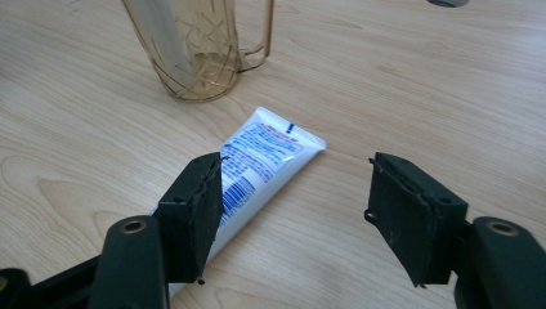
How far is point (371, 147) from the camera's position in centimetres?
20.3

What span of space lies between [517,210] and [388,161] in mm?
141

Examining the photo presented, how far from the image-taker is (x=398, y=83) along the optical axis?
0.786 feet

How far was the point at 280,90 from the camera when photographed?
0.241 m

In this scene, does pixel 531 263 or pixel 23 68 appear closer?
pixel 531 263

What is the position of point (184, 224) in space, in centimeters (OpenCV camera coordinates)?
(-2.2, 1.7, 6.9)

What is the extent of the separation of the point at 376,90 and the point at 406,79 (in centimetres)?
3.1

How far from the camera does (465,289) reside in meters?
0.064

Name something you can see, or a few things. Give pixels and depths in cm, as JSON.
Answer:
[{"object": "cup", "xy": [195, 53], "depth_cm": 20.4}, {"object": "table", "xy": [414, 84], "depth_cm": 23.8}, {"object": "toothpaste tube", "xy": [262, 160], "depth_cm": 17.3}]

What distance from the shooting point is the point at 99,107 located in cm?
24.0

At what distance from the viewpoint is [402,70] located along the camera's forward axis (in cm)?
24.9

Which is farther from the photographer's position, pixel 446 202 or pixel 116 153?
pixel 116 153

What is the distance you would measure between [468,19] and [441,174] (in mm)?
205

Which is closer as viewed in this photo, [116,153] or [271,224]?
[271,224]

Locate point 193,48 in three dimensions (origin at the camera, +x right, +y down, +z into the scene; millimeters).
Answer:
(-57, -76, 201)

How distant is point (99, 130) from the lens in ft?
0.736

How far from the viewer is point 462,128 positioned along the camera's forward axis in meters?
0.209
